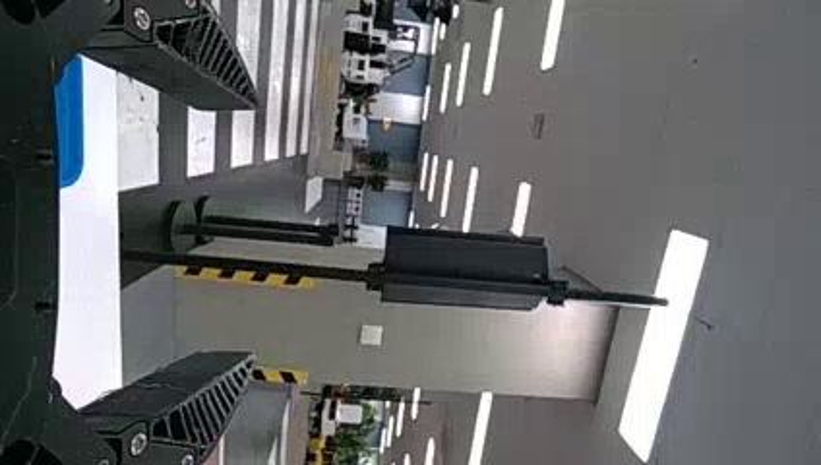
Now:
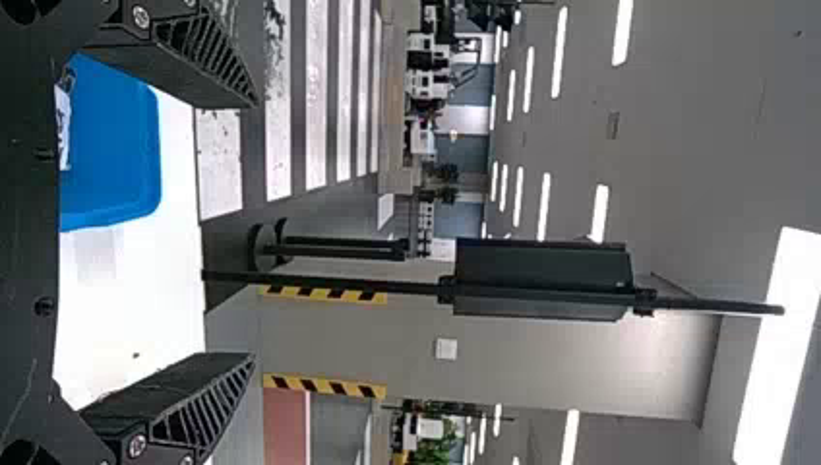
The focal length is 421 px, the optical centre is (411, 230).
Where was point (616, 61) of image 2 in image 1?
[545, 65]
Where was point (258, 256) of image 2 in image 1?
[175, 235]
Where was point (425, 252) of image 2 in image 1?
[351, 238]
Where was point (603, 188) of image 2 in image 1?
[525, 185]
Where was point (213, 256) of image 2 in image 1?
[125, 233]
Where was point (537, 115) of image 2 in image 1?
[469, 109]
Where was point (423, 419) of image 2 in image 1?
[342, 404]
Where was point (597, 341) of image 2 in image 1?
[512, 329]
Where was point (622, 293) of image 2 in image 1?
[538, 284]
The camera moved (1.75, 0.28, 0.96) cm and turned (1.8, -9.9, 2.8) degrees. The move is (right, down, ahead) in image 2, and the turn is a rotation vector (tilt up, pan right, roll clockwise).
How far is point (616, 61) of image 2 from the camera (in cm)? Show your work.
Match in image 1: (545, 65)
Lens distortion: small
Corrected for the turn = (545, 65) rotated by (-1.8, 9.9, -2.8) degrees = (620, 60)
Shift in x = 620 - 616 = 4 px, too small to triangulate
Depth ≈ 380.1 cm
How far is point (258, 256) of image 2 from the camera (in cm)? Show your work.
Match in image 1: (175, 235)
Lens distortion: small
Corrected for the turn = (175, 235) rotated by (-1.8, 9.9, -2.8) degrees = (264, 256)
Shift in x = 264 - 258 = 6 px, too small to triangulate
Depth ≈ 228.7 cm
